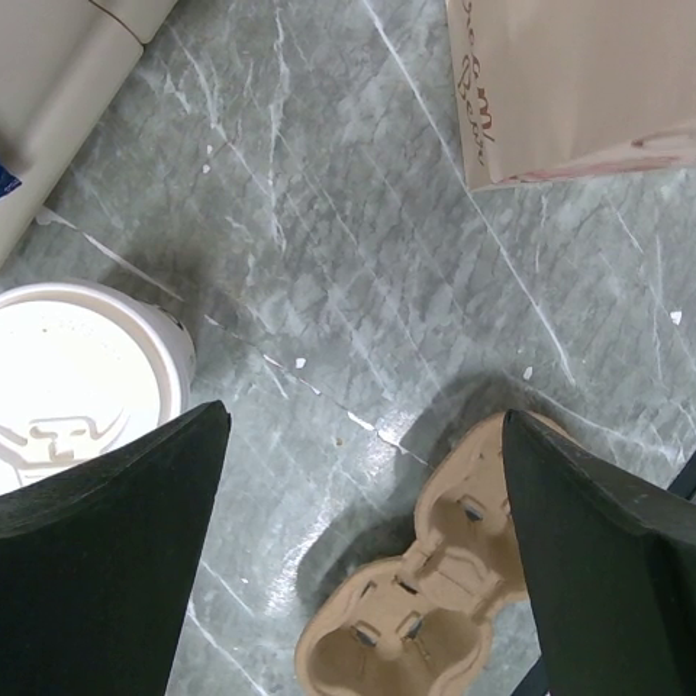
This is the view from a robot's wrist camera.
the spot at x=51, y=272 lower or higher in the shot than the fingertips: higher
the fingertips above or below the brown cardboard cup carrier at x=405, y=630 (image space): above
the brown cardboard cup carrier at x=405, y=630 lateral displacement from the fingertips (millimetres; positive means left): -19
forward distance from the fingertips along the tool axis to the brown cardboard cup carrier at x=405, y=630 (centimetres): 1.4
